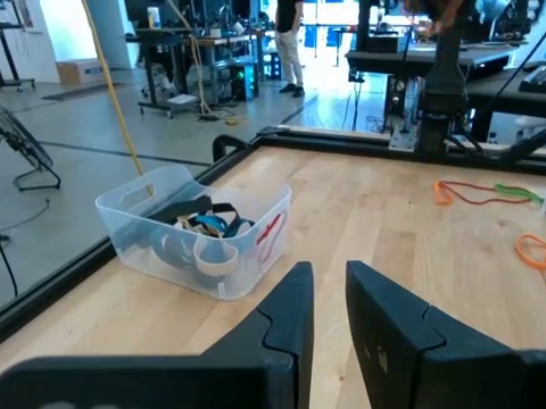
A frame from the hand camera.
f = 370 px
the spot at pixel (174, 178) vs the spot at pixel (223, 35) nearer: The spot at pixel (174, 178).
depth of the spot at pixel (263, 255): 396 mm.
straight-line distance the spot at pixel (9, 142) to the spot at pixel (225, 197): 2791 mm.
